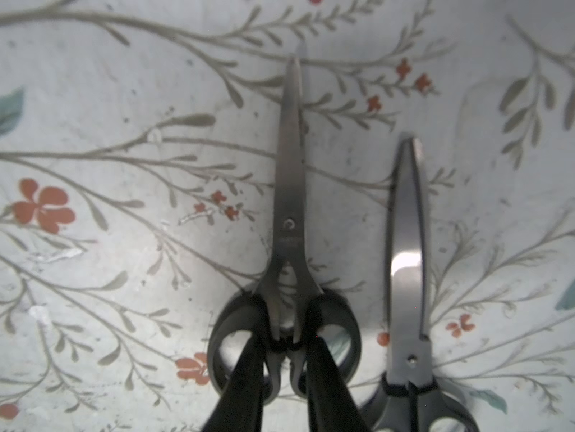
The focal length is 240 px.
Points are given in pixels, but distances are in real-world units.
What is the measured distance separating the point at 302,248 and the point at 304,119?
37 mm

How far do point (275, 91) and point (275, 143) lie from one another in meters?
0.012

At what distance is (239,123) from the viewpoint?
0.064m

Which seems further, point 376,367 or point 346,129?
point 376,367

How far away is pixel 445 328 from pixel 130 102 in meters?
0.134

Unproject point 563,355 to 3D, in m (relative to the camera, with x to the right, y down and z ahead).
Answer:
(0.132, 0.062, 0.116)

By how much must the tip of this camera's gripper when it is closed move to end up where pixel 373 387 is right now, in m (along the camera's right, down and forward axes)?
(0.039, 0.026, 0.018)

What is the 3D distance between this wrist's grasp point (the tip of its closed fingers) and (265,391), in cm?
2.0

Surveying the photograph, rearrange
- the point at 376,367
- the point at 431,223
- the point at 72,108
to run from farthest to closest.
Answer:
the point at 376,367 → the point at 431,223 → the point at 72,108

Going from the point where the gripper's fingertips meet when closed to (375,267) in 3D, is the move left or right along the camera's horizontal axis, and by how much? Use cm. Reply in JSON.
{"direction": "right", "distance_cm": 3.0}

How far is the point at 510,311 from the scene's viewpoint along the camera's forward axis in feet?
0.332

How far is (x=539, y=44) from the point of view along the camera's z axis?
6.2cm

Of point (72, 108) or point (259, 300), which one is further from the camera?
point (259, 300)

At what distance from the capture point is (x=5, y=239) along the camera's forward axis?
7.2 cm

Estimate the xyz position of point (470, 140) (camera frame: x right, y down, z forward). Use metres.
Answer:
(0.054, -0.021, 0.071)

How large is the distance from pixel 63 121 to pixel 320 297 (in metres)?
0.088

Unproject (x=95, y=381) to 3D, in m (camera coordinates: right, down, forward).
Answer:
(-0.076, 0.061, 0.097)

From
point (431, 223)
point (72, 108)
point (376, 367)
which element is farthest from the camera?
point (376, 367)

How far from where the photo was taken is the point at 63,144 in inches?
2.47

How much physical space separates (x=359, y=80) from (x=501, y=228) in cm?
7.1

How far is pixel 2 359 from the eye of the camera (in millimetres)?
89

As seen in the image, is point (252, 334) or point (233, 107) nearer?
point (233, 107)

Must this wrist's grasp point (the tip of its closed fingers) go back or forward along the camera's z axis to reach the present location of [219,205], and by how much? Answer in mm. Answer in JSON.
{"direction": "back", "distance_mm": 24}

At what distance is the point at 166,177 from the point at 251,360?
2.36 inches

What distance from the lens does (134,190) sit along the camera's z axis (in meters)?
0.069

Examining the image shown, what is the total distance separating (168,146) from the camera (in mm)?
65

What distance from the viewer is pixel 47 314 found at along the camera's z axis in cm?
8.3
